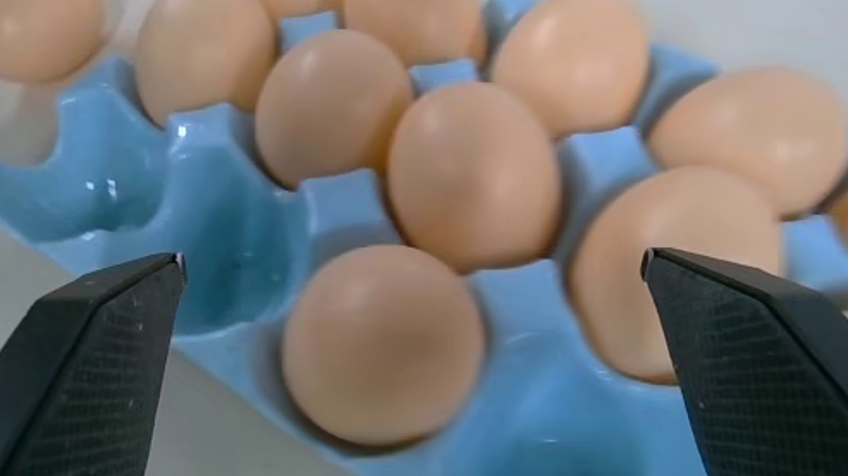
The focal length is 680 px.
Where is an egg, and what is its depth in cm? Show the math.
Pixel: (380, 342)
Endpoints: (337, 438), (428, 256)
Span in the image = sqrt((428 - 337)^2 + (438 - 256)^2) = 203 px
Physical span ≈ 3.9 cm
Depth = focal length * physical span / span in the image = 680 * 3.9 / 203 = 13.1 cm
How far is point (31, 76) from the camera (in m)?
0.226
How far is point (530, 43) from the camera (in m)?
0.174
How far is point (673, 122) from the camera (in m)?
0.164
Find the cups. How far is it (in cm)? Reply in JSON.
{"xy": [238, 262], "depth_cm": 17.3}
